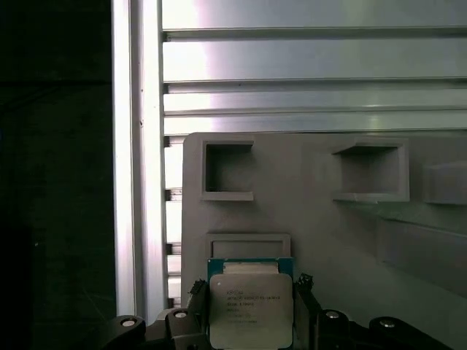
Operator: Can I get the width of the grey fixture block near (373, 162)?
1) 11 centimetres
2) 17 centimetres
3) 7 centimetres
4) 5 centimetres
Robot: 4)
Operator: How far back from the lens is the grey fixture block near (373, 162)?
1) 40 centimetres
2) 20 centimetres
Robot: 2)
